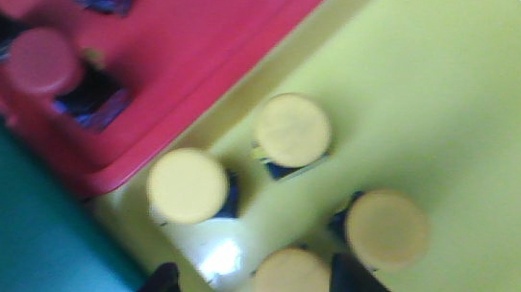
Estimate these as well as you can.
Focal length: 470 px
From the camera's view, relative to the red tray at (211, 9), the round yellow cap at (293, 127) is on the right.
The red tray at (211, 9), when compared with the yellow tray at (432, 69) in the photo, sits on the left.
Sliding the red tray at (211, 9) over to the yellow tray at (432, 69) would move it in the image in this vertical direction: down.
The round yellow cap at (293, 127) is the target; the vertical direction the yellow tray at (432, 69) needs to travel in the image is down.
